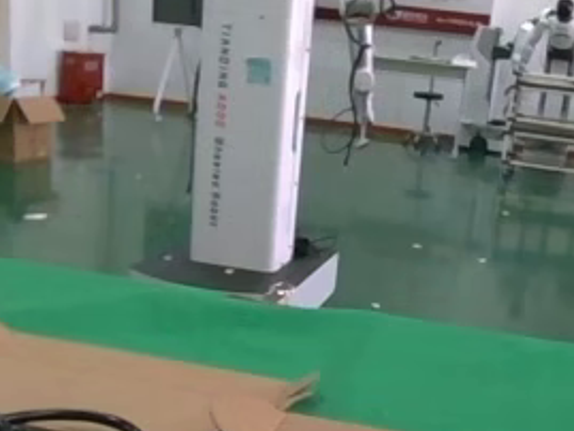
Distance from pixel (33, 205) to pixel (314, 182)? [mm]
Around 1755 millimeters.
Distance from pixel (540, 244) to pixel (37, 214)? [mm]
Around 2585 millimeters.
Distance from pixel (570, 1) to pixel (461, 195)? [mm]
Around 2131 millimeters.
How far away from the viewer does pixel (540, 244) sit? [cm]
Around 441.9 centimeters.
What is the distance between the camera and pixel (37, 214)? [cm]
Around 426.7 centimeters.
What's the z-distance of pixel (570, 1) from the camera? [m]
Around 6.451 meters.
